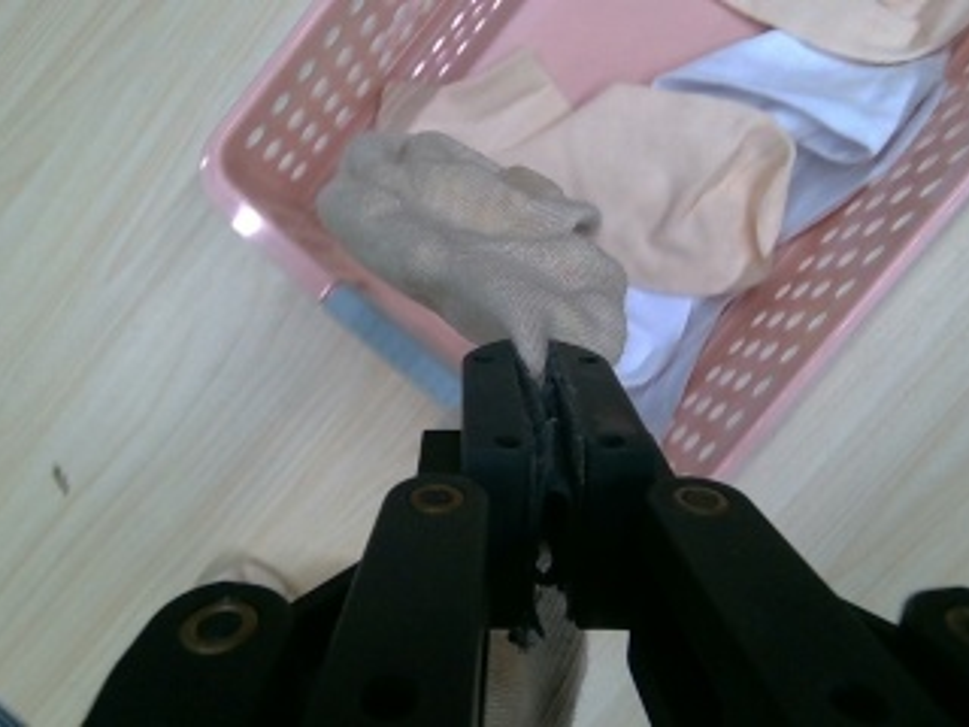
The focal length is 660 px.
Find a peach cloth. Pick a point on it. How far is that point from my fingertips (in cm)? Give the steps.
Where the fingertips would meet: at (528, 407), depth ≈ 11.4 cm
Peach cloth: at (673, 159), depth ≈ 27.3 cm
Ahead = object depth − fingertip depth = 27.3 − 11.4 = 15.9 cm
Right of the fingertips ≈ 7.4 cm
Down from the fingertips ≈ -9.3 cm
Distance = √(ahead² + right² + down²) = √(15.9² + 7.4² + (-9.3)²) = 19.9 cm
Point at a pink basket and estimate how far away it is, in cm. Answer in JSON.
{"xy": [361, 43], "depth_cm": 25.5}
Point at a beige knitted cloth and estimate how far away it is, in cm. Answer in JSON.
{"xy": [422, 210], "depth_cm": 14.0}
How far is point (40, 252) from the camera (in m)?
0.314
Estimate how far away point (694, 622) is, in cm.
6.1
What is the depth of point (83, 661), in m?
0.327
